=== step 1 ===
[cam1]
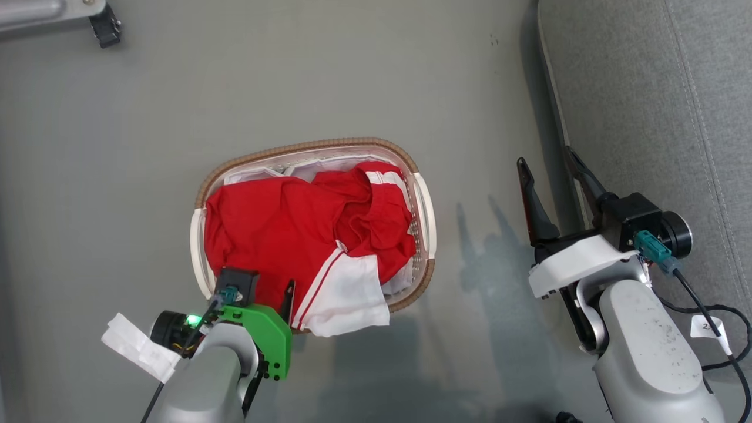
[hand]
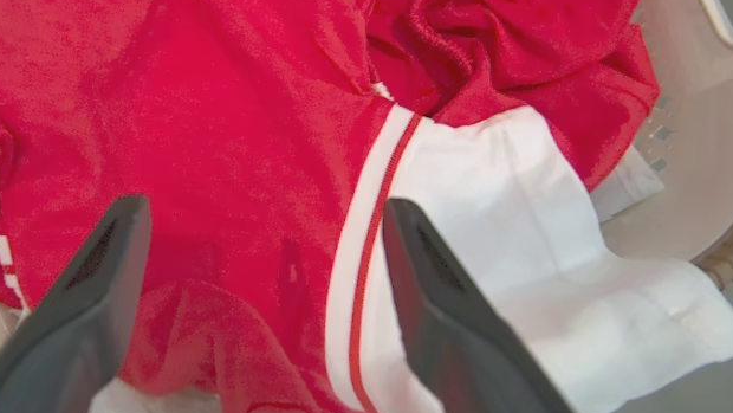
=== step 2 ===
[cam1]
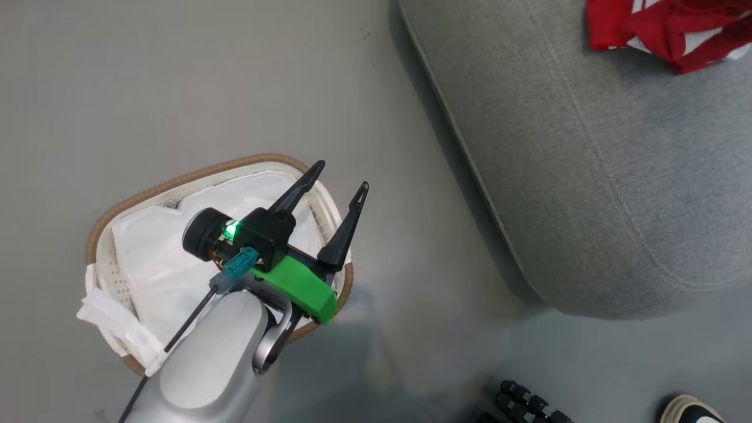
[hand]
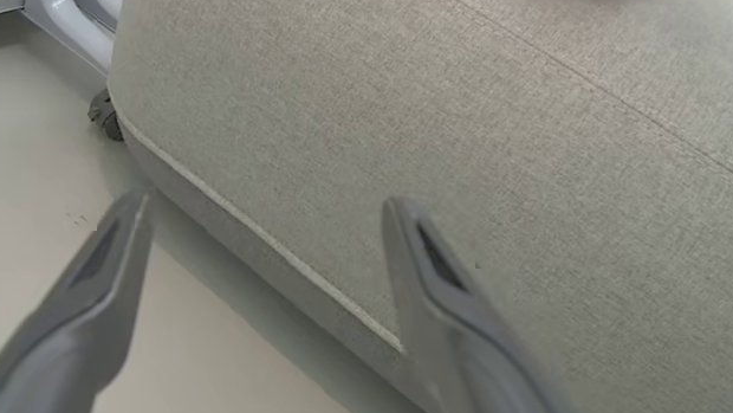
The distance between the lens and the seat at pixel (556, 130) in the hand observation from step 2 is 13 in.
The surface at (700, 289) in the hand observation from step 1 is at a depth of 7 in.
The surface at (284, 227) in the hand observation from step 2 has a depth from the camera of 17 in.
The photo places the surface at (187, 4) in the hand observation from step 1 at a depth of 8 in.
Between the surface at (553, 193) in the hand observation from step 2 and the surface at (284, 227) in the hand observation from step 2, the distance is 7 in.
